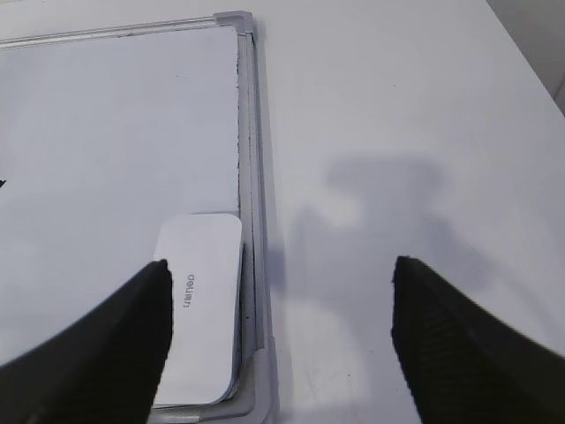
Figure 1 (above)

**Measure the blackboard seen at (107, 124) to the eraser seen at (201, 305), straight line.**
24.6 cm

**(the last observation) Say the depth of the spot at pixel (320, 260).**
33.1 cm

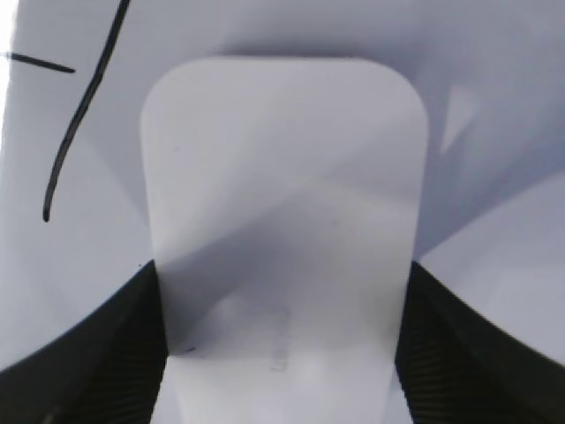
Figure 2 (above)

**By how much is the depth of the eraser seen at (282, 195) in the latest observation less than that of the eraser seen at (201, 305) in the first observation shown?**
17.6 cm

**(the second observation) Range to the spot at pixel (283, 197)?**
9.9 cm

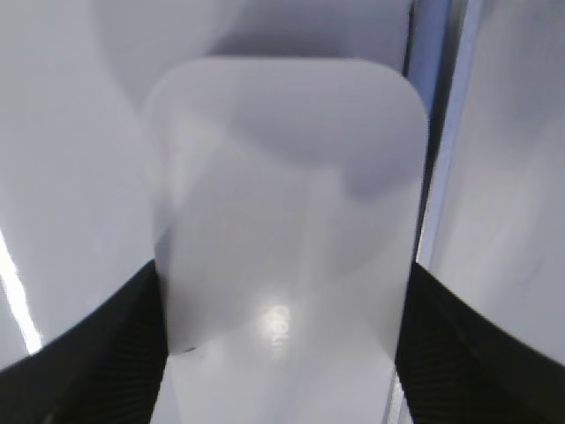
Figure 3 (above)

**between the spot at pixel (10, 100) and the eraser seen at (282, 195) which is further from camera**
the spot at pixel (10, 100)

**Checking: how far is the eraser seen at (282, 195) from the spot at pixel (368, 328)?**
4.1 cm

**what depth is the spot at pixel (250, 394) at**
11.7 cm

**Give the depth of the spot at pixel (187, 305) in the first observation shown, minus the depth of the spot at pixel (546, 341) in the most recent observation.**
5.9 cm

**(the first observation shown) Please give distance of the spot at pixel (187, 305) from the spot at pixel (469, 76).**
35.6 cm

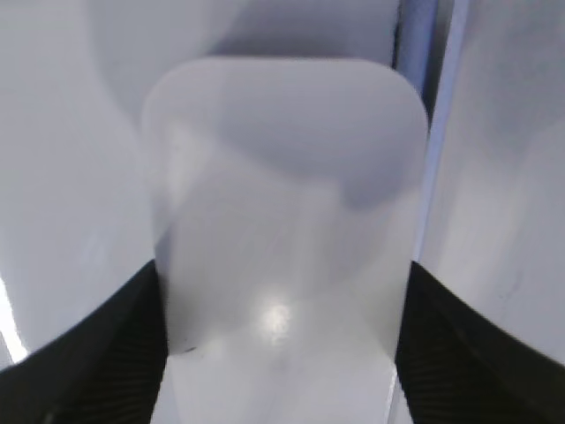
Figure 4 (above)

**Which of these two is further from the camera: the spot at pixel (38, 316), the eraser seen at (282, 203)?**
the spot at pixel (38, 316)

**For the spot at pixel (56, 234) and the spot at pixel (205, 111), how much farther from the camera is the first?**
6.2 cm

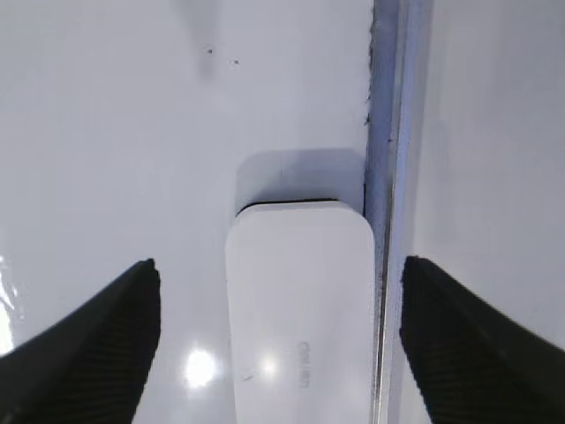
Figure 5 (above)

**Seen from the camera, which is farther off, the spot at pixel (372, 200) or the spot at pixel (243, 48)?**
the spot at pixel (372, 200)

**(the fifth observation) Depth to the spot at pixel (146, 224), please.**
20.7 cm

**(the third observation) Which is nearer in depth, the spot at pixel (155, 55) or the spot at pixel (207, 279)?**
the spot at pixel (207, 279)

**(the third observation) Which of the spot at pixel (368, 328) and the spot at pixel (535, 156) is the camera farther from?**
the spot at pixel (535, 156)

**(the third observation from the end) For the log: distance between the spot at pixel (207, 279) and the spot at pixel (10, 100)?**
9.0 cm

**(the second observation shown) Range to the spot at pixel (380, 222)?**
10.0 cm

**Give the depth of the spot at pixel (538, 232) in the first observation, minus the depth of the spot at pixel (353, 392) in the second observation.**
21.2 cm

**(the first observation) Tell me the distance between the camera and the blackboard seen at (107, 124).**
43.4 cm

